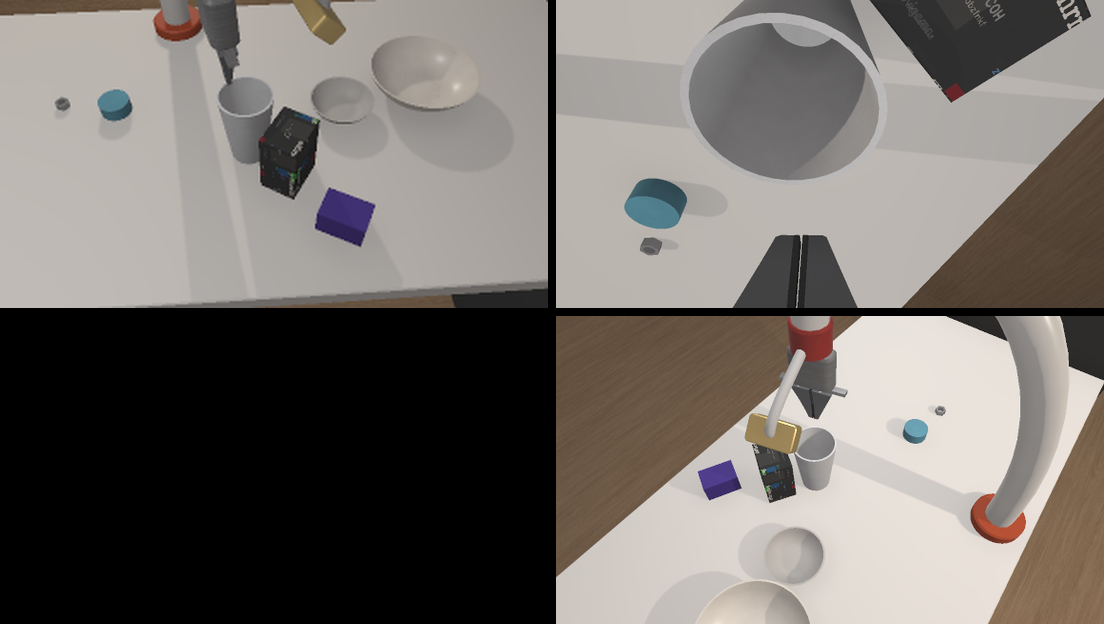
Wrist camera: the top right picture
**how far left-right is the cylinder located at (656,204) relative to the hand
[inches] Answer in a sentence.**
The off-center distance of the cylinder located at (656,204) from the gripper centerline is 5.7in to the left.

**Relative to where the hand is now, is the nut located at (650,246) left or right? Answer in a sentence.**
In this image, the nut located at (650,246) sits on the gripper's left.

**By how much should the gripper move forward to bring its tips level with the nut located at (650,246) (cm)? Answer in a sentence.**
Counting only the direction the gripper points, the nut located at (650,246) is ahead of the jaw tips by 13.4cm.

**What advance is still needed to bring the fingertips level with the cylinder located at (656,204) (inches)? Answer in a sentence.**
The fingertips would draw even with the cylinder located at (656,204) after a forward move of 4.9in.

